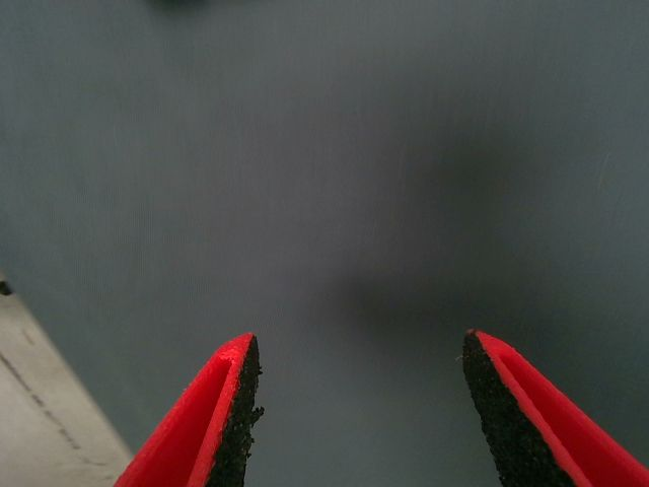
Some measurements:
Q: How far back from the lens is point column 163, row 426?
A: 2.5 in
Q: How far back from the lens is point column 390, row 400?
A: 7.7 in
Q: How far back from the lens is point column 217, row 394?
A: 3.0 in
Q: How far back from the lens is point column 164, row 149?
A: 6.8 in
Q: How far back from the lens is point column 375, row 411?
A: 7.9 in
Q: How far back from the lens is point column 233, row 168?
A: 6.6 in
